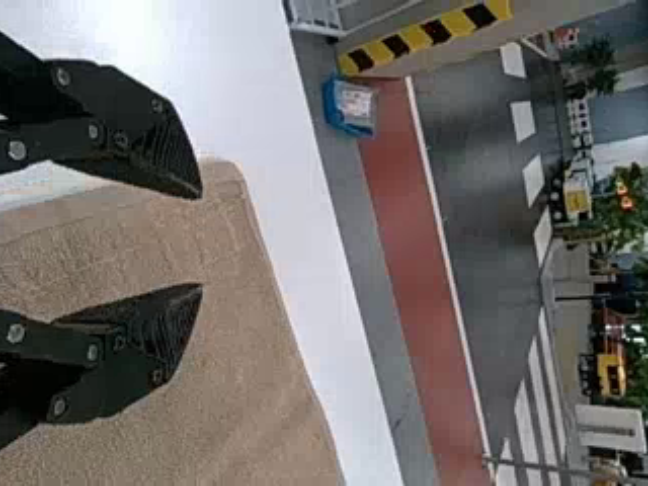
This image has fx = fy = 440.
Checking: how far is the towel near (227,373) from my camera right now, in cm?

about 34.1 centimetres

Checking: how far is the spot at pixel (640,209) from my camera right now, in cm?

about 779.9 centimetres

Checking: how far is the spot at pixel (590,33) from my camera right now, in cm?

about 1210.9 centimetres

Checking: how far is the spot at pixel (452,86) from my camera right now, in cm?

about 367.4 centimetres

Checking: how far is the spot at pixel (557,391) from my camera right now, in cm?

about 614.3 centimetres

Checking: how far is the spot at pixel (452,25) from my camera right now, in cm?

about 178.7 centimetres

